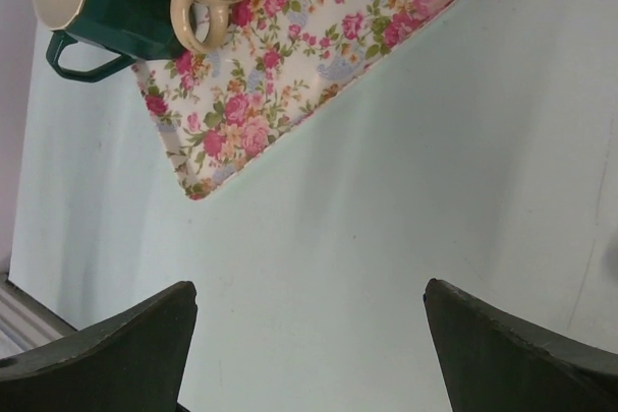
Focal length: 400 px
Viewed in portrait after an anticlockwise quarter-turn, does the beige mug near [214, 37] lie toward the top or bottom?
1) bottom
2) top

1) bottom

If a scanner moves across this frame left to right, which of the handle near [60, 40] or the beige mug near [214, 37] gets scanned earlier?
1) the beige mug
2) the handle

2) the handle

